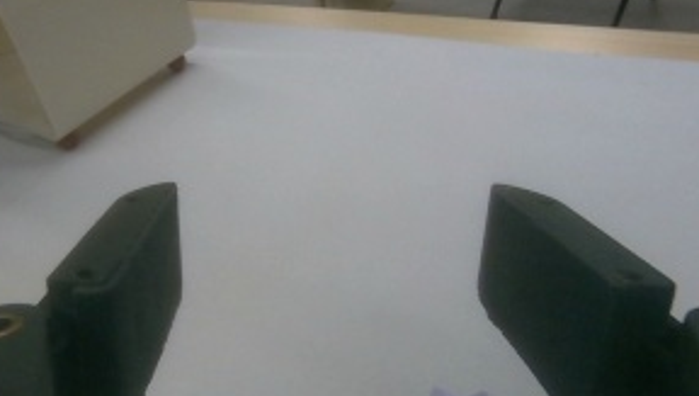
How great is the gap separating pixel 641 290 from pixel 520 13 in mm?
2339

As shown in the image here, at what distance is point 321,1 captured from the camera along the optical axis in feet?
6.213

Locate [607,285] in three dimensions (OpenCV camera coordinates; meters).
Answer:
(0.033, 0.011, 0.072)

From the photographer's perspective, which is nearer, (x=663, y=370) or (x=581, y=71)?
(x=663, y=370)

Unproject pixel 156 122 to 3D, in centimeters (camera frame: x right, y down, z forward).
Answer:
(-14.3, -5.6, 37.5)

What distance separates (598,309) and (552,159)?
259 millimetres

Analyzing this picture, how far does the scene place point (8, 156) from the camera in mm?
354

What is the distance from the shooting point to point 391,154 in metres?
0.328

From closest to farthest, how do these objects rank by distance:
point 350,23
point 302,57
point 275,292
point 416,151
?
point 275,292, point 416,151, point 302,57, point 350,23

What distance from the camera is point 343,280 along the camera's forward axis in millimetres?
253

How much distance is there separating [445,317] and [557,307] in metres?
0.157

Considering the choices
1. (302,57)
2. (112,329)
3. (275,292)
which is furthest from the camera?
(302,57)

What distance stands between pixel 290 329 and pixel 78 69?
0.783ft

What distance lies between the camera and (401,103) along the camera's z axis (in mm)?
374

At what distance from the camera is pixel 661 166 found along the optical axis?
0.307m

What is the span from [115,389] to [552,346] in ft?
0.208

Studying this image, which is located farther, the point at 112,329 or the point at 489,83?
the point at 489,83

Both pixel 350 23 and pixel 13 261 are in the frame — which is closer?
pixel 13 261

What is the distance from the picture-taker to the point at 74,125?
1.133 ft

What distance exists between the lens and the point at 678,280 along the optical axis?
247mm

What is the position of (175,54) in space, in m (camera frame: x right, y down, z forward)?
(-0.143, -0.119, 0.419)

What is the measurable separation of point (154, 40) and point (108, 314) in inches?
14.81

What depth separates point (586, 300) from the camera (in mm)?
76
